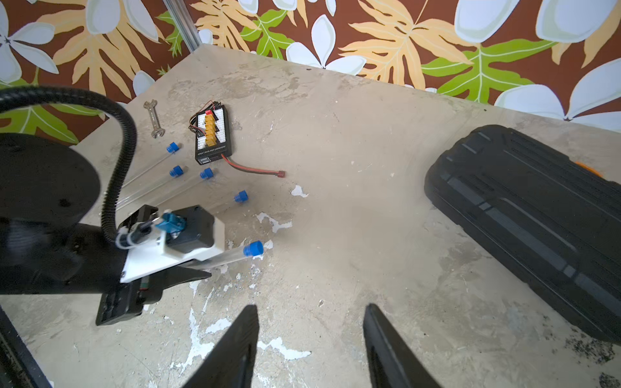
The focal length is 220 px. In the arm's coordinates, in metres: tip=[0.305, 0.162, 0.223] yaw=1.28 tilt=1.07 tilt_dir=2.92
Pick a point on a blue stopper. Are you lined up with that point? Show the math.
Blue stopper: at (253, 249)
Going straight down, the gripper lands at: (330, 340)
Gap right in the image ≈ -0.084 m
Gap up in the image ≈ 0.081 m
Image right, in the arm's axes = (cos(yaw), sin(yaw)) = (cos(1.28), sin(1.28)) = (0.287, 0.958)
Image up, in the arm's axes = (-sin(yaw), cos(yaw)) = (-0.958, 0.287)
Move = gap right × image right + gap up × image up = -0.084 × (0.287, 0.958) + 0.081 × (-0.958, 0.287) = (-0.102, -0.057) m
New position = tip + move = (0.305, 0.162) + (-0.102, -0.057) = (0.203, 0.105) m
Length of the move = √((-0.102)² + (-0.057)²) = 0.117 m
Lined up (within 0.02 m)? 0.117 ≥ 0.02, so no
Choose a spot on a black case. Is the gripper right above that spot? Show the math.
Black case: at (533, 206)
Going straight down, the gripper lands at: (330, 340)
Gap right in the image ≈ 0.239 m
Gap up in the image ≈ 0.118 m
Image right, in the arm's axes = (cos(yaw), sin(yaw)) = (cos(1.28), sin(1.28)) = (0.287, 0.958)
Image up, in the arm's axes = (-sin(yaw), cos(yaw)) = (-0.958, 0.287)
Move = gap right × image right + gap up × image up = 0.239 × (0.287, 0.958) + 0.118 × (-0.958, 0.287) = (-0.044, 0.263) m
New position = tip + move = (0.305, 0.162) + (-0.044, 0.263) = (0.261, 0.425) m
Length of the move = √((-0.044)² + 0.263²) = 0.267 m
Lined up (within 0.02 m)? 0.267 ≥ 0.02, so no
